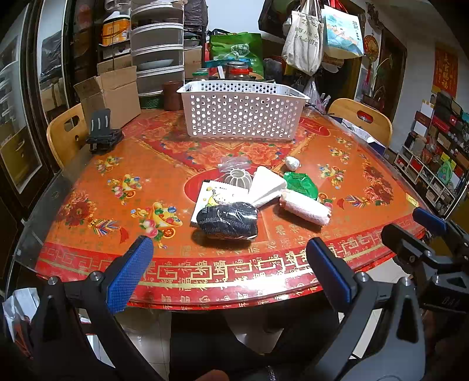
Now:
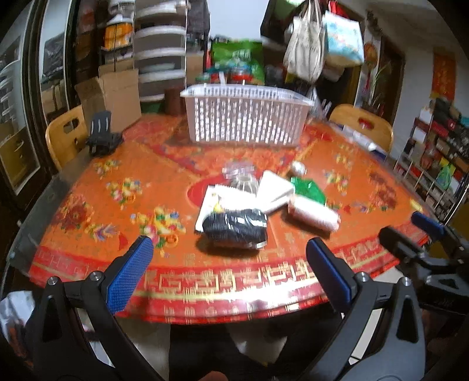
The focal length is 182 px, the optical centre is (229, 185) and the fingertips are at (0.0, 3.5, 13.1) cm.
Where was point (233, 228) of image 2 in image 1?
[225, 222]
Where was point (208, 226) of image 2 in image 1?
[202, 220]
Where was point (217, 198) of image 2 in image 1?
[211, 193]
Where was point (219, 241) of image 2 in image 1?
[213, 234]
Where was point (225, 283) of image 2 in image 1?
[218, 273]
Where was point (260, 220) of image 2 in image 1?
[250, 214]
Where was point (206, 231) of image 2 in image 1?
[200, 224]
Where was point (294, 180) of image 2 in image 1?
[287, 175]
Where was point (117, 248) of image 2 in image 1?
[118, 242]
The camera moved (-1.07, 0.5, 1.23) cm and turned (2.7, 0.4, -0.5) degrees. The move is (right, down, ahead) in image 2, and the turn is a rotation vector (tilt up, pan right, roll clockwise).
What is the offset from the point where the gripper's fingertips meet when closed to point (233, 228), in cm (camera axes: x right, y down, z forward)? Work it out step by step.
Match in image 1: (225, 222)
Lens distortion: small
Corrected for the turn = (225, 222) rotated by (-2.7, -0.4, 0.5) degrees = (223, 231)
Shift in x = 223 − 233 = -10 px
Pixels from centre = 223 − 229 = -6 px
Depth = (focal length × move right − pixels from centre × move ahead) ÷ shift = (182 × (-1.07) − (-6) × 1.23) ÷ (-10) = (-194.74 − (-7.38)) ÷ (-10) = -187.36 ÷ (-10) = 18.7 cm
Right of the camera ≈ 0.4 cm
Down from the camera ≈ 4.6 cm
Offset = (right, down, depth) − fingertips = (0.4, 4.6, 18.7) − (0.0, 3.5, 13.1) = (0.4, 1.1, 5.6) cm
If I closed now, would that point be between the fingertips? no
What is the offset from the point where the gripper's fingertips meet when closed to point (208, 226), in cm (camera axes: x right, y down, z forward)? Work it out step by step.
Match in image 1: (202, 220)
Lens distortion: small
Corrected for the turn = (202, 220) rotated by (-2.7, -0.4, 0.5) degrees = (200, 229)
Shift in x = 200 − 208 = -8 px, too small to triangulate
Depth by eye ≈ 18.5 cm
Right of the camera = (x − centre x) × depth ÷ focal length = (208 − 229) × 18.5 ÷ 182 = -2.1 cm
Down from the camera = (y − centre y) × depth ÷ focal length = (226 − 185) × 18.5 ÷ 182 = 4.2 cm
Offset = (right, down, depth) − fingertips = (-2.1, 4.2, 18.5) − (0.0, 3.5, 13.1) = (-2.1, 0.7, 5.4) cm
If I closed now, would that point be between the fingertips? no
